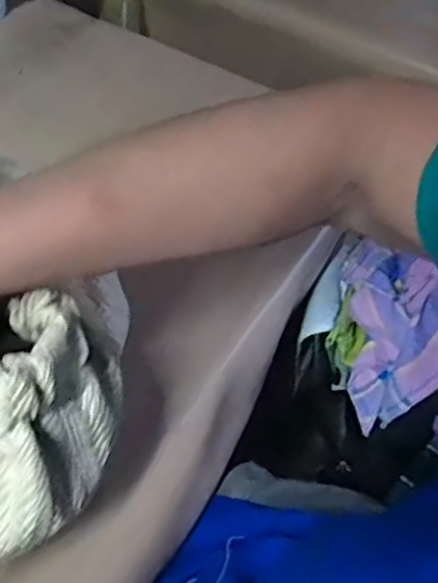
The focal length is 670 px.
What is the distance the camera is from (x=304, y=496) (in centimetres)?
52.0

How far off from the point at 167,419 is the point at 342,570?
224 millimetres

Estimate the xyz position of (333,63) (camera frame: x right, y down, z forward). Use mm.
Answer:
(139, -275, 794)

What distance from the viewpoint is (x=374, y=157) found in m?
0.29

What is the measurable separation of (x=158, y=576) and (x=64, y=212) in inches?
12.35

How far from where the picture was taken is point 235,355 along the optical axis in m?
0.53

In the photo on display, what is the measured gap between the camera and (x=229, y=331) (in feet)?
1.70

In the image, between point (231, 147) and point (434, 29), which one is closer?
point (231, 147)

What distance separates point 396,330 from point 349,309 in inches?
1.67

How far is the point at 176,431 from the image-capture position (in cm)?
50.8

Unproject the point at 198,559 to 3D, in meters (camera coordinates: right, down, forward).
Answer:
(-0.016, 0.175, 0.487)

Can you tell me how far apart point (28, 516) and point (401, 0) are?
695 mm

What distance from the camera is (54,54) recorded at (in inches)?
26.74

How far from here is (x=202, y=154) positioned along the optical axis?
0.945 feet

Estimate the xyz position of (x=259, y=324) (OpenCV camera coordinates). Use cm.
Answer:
(3.0, 2.3, 53.2)

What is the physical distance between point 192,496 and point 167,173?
11.80 inches

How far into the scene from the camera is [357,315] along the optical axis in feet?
1.98

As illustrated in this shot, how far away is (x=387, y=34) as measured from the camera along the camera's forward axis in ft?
2.42

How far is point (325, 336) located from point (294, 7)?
0.40m
